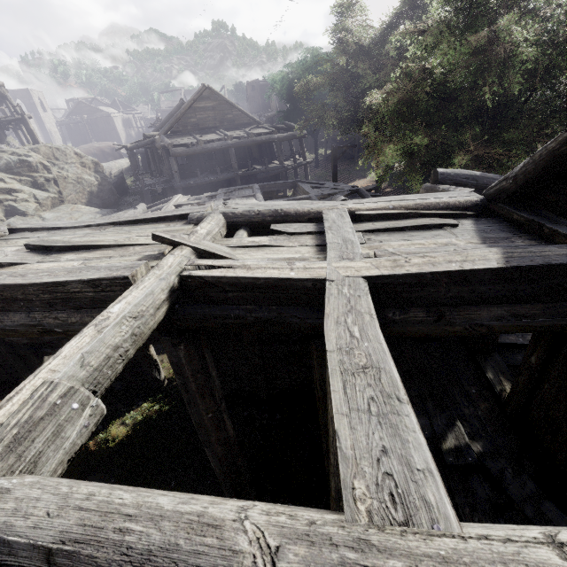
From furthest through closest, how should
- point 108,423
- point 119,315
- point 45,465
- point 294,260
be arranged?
point 108,423, point 294,260, point 119,315, point 45,465

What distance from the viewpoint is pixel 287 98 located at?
32469 millimetres

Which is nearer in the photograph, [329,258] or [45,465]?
[45,465]

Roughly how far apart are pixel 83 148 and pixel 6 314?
177 feet

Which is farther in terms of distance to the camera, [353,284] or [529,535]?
[353,284]

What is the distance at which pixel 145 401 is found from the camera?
8148 mm

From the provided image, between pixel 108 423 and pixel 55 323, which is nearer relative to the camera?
pixel 55 323

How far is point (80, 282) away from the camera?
10.5 feet

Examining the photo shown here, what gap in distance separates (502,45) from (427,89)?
2.51 metres

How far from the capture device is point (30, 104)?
6128 cm

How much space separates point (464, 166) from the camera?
432 inches

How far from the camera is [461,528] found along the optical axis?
0.96m

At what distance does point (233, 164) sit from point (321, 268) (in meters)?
22.0

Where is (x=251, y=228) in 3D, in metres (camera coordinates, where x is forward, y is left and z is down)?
(4.93, 0.56, -0.96)

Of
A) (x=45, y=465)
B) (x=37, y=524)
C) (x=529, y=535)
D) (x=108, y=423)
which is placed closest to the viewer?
(x=529, y=535)

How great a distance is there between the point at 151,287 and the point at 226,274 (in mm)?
742

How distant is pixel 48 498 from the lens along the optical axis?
119 cm

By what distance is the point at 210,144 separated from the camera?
69.6 feet

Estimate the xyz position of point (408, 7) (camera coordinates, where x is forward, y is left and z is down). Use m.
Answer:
(17.12, -7.57, -16.67)

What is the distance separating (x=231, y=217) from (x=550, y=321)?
171 inches

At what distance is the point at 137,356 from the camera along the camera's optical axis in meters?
7.73

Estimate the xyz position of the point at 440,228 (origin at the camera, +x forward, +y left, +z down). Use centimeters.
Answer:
(399, -221, -78)

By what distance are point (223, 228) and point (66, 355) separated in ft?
10.3
